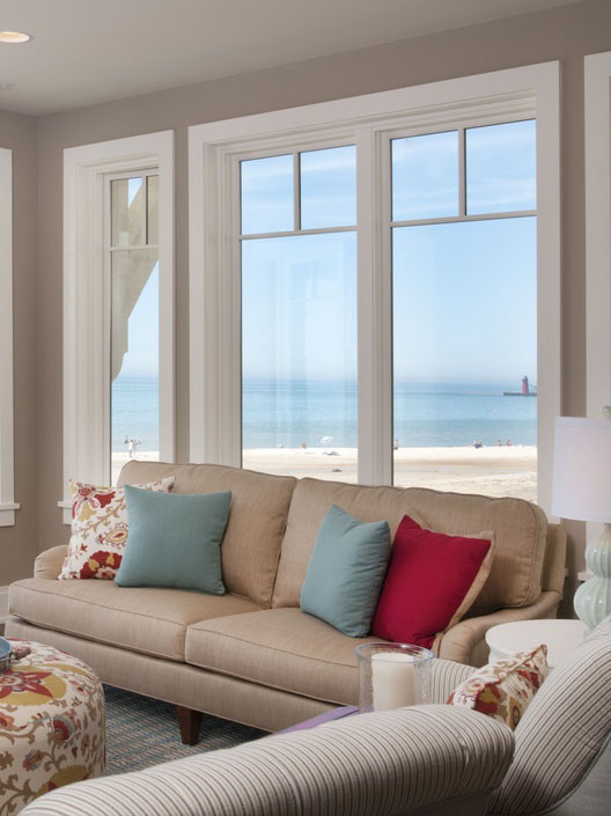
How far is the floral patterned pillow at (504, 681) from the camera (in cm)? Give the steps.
Opposite edges: (543, 644), (496, 720)
Physical span ≈ 14.7 cm
Span in the image = √((543 - 496)² + (720 - 644)²) = 89 px
Focal length ≈ 940 px
Depth = focal length · physical span / span in the image = 940 · 14.7 / 89 = 155.3 cm
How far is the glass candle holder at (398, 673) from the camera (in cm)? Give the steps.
Opposite edges: (358, 677), (430, 677)
Physical span ≈ 12.5 cm
Span in the image = 430 - 358 = 72 px
Depth = focal length · physical span / span in the image = 940 · 12.5 / 72 = 163.2 cm
